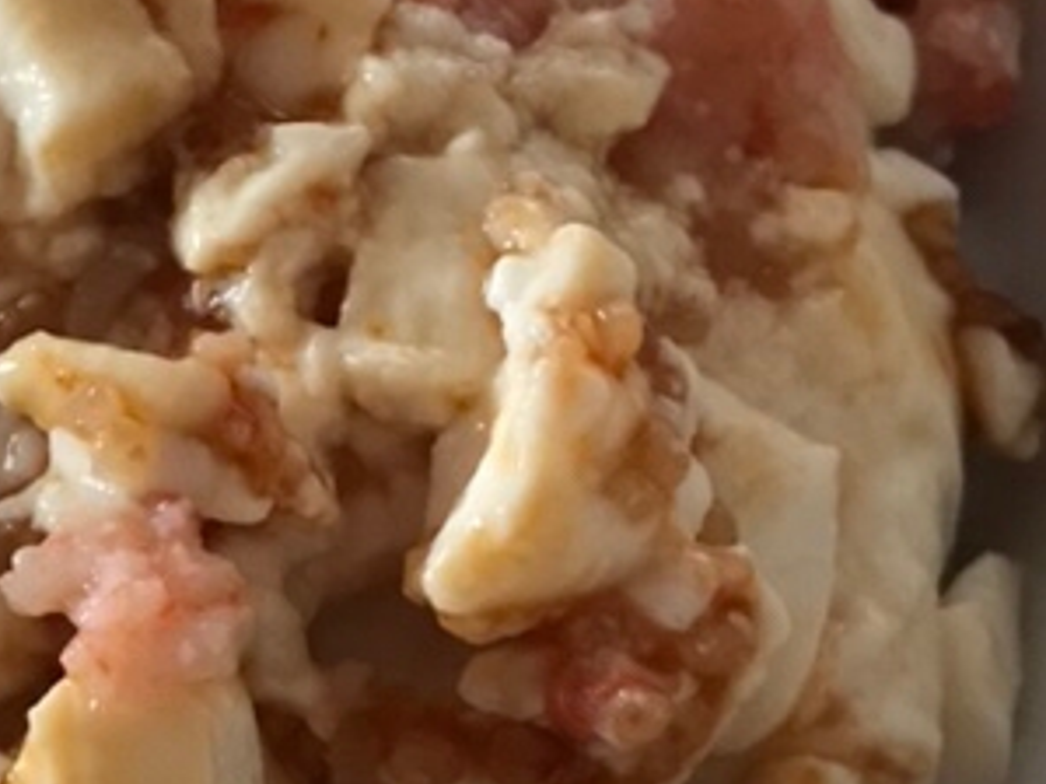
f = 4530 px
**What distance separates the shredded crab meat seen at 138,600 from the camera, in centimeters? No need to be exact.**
It's 22 cm away.

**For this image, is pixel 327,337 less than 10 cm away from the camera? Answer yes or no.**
no

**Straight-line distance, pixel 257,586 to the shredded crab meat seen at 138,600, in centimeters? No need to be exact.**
It comes to 1 cm.

